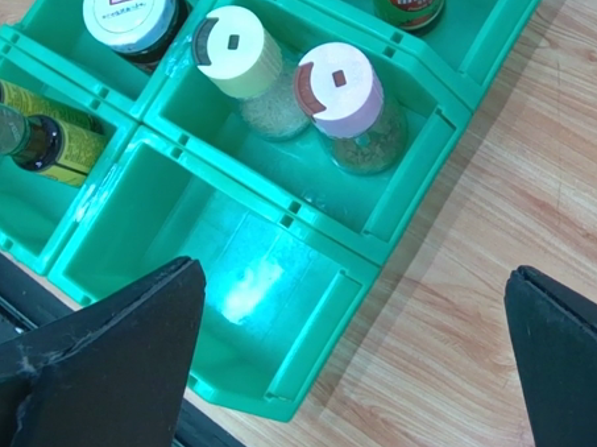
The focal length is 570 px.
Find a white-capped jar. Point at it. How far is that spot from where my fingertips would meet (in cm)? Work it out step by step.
Where the fingertips would meet: at (351, 278), depth: about 14.9 cm
White-capped jar: at (241, 59), depth: about 33.3 cm
Forward = object depth - fingertip depth = 33.3 - 14.9 = 18.4 cm
Right of the fingertips: about -6.5 cm
Down from the fingertips: about -10.6 cm
Straight-line distance = sqrt(forward^2 + right^2 + down^2) = sqrt(18.4^2 + (-6.5)^2 + (-10.6)^2) = 22.2 cm
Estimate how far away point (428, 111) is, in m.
0.395
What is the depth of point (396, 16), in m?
0.390
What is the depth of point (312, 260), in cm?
41.7
